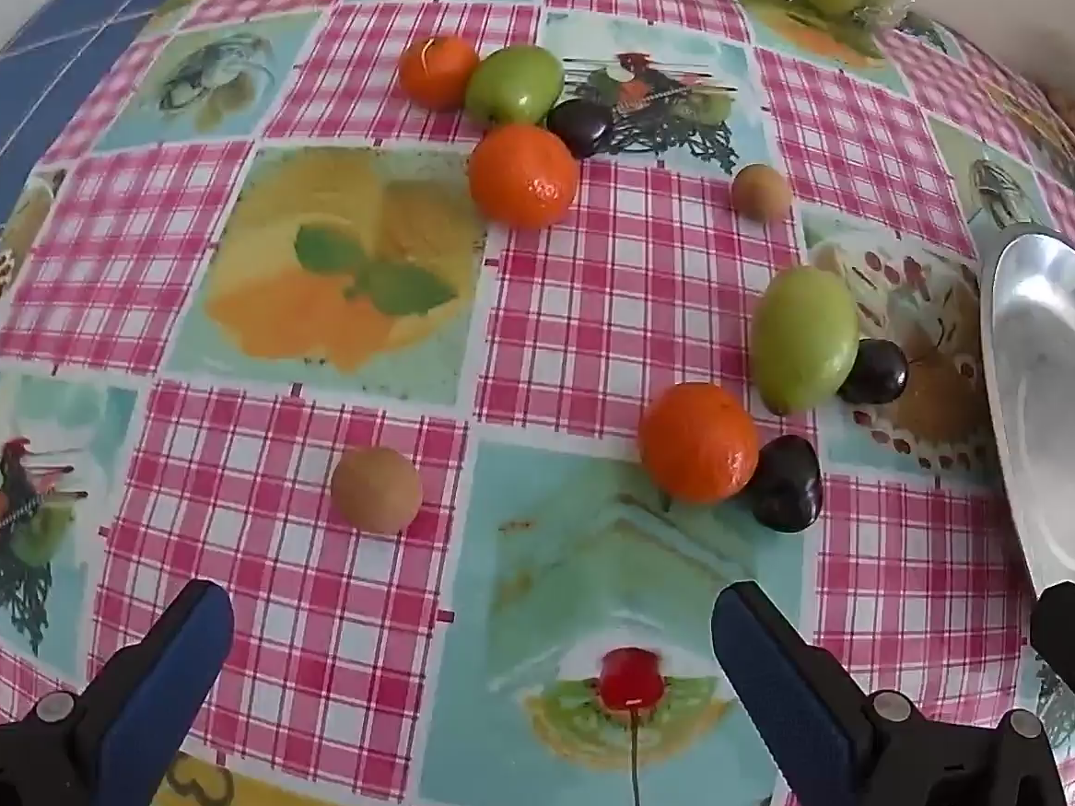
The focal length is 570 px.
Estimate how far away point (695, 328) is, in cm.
19.2
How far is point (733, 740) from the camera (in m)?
0.144
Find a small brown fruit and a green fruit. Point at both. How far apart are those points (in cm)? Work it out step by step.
Small brown fruit: at (372, 487), depth ≈ 16.0 cm
Green fruit: at (802, 333), depth ≈ 15.4 cm
Difference in the image plane ≈ 14.0 cm
Depth difference = 16.0 - 15.4 = 0.6 cm
Total distance = sqrt(difference in the image plane^2 + depth difference^2) = sqrt(14.0^2 + 0.6^2) = 14.0 cm
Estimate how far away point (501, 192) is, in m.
0.184
